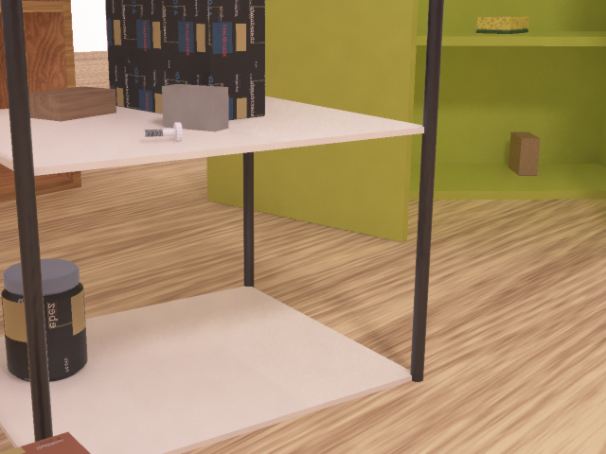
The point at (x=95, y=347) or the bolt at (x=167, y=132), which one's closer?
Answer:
The bolt at (x=167, y=132)
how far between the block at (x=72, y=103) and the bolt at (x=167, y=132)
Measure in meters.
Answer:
About 0.154 metres
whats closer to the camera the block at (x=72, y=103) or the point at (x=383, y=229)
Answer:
The block at (x=72, y=103)
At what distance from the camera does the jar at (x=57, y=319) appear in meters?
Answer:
About 0.751 metres
